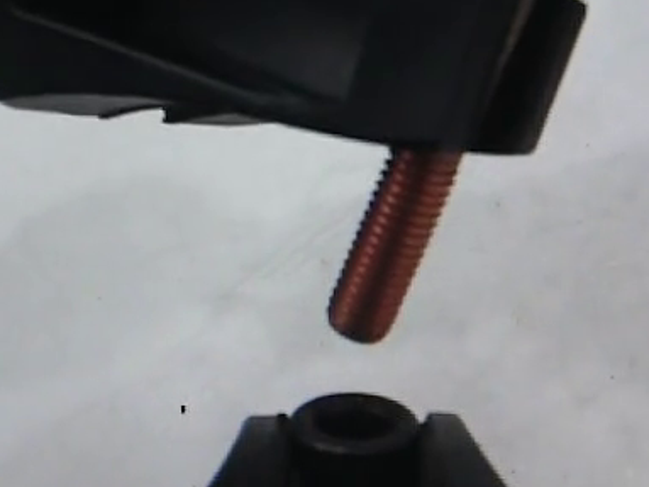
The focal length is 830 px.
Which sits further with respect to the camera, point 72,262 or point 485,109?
point 72,262

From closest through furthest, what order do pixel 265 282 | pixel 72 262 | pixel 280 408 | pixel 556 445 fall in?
pixel 556 445
pixel 280 408
pixel 265 282
pixel 72 262

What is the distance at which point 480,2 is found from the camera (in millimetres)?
91

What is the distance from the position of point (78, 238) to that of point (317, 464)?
360 millimetres

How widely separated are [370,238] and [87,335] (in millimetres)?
324

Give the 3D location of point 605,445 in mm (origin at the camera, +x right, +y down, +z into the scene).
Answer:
(94, 67, 278)

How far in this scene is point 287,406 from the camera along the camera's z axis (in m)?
0.335

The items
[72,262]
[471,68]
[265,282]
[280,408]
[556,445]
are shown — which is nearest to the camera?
[471,68]

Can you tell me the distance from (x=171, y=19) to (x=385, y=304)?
0.044 m

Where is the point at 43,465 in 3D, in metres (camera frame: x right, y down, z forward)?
(-0.120, 0.095, 0.366)

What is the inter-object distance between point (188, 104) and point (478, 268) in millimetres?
246

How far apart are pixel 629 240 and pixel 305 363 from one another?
13.6 cm

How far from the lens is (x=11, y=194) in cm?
48.5

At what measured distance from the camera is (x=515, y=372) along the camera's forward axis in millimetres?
304

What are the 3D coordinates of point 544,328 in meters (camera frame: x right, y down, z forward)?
(0.082, 0.032, 0.309)

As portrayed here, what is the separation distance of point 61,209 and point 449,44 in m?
0.400

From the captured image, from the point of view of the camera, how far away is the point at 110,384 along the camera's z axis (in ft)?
1.235

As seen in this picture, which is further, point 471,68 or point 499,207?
point 499,207

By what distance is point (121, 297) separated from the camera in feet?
1.327

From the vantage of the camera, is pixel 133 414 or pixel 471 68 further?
pixel 133 414

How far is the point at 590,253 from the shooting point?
12.56 inches

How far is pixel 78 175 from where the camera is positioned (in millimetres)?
470

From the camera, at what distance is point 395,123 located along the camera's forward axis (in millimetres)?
92
